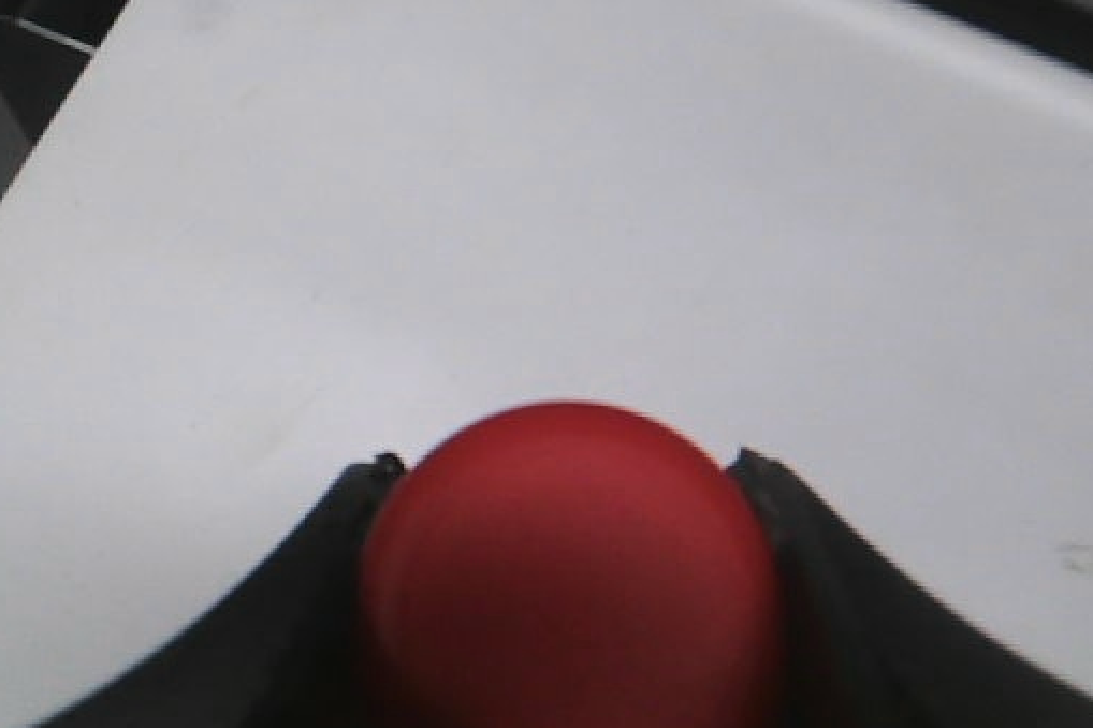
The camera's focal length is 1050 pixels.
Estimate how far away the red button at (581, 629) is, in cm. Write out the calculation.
Actual span ≈ 3.7 cm
Edge pixels: (363, 629), (780, 629)
Apparent span = 780 - 363 = 417 px
Distance = focal length * actual span / apparent span = 1050 * 3.7 / 417 = 9.3 cm
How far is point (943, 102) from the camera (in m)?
0.249
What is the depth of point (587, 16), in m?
0.242
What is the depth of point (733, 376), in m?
0.218
